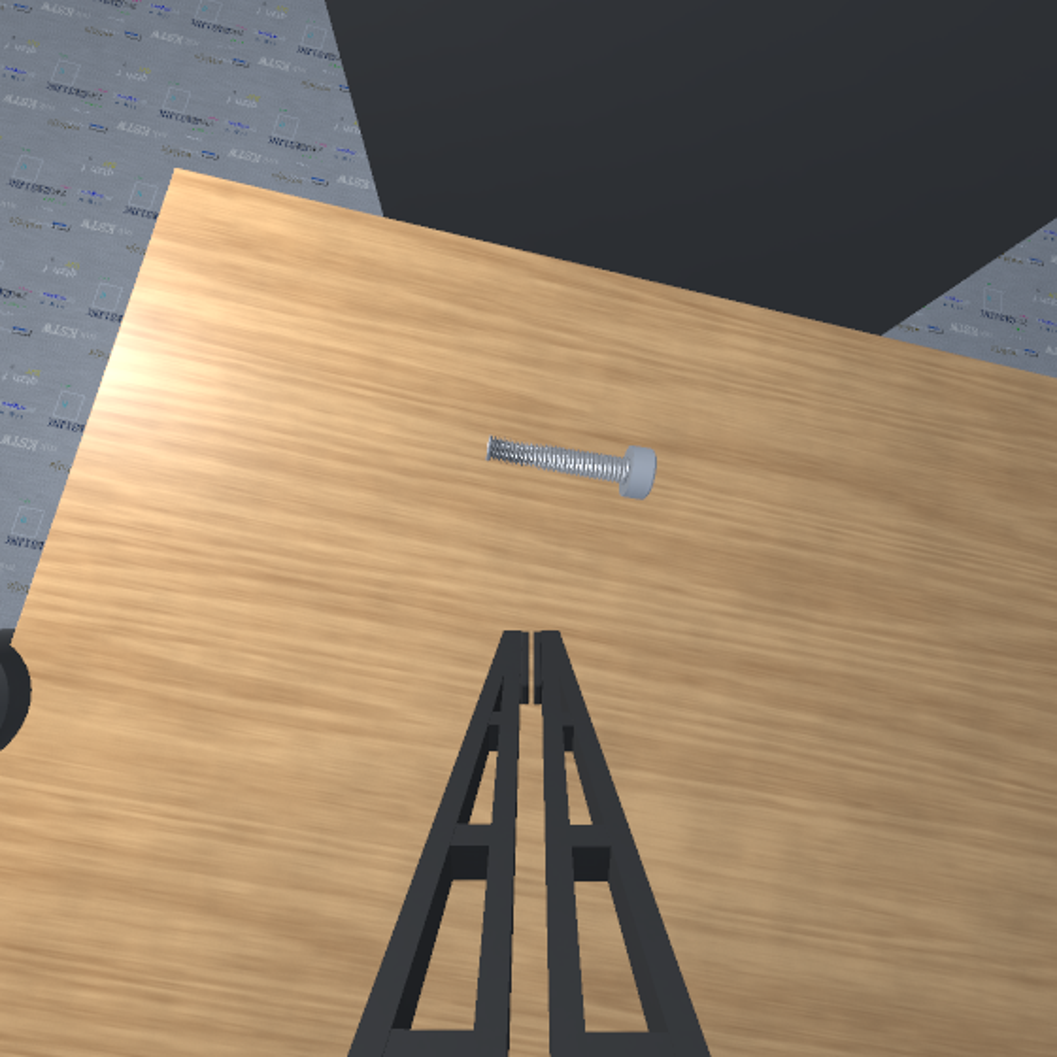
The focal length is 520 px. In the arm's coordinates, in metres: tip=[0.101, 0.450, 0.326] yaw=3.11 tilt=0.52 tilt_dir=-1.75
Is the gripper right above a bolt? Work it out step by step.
Bolt: at (582, 463)
Where the gripper would land: (500, 612)
Error right in the picture ~ 0.057 m
Error up in the picture ~ 0.106 m
Picture right, in the arm's axes = (cos(yaw), sin(yaw)) = (cos(3.11), sin(3.11)) = (-1.000, 0.032)
Picture up, in the arm's axes = (-sin(yaw), cos(yaw)) = (-0.032, -1.000)
Move = error right * picture right + error up * picture up = 0.057 * (-1.000, 0.032) + 0.106 * (-0.032, -1.000) = (-0.060, -0.104) m
New position = tip + move = (0.101, 0.450) + (-0.060, -0.104) = (0.041, 0.346) m
Length of the move = sqrt((-0.060)**2 + (-0.104)**2) = 0.120 m
Lined up (within 0.02 m)? 0.120 >= 0.02, so no
